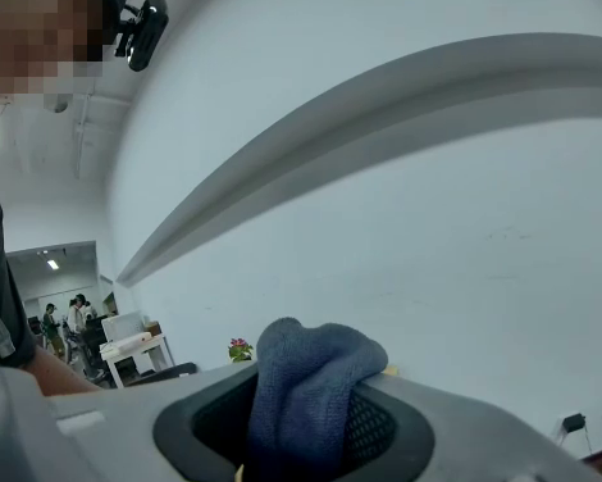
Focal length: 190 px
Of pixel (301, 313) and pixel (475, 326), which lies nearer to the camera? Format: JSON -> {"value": "pixel (475, 326)"}
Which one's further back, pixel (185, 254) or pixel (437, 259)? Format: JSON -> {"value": "pixel (185, 254)"}
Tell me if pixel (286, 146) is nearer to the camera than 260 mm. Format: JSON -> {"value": false}
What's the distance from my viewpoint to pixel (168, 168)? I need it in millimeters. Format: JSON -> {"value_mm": 845}
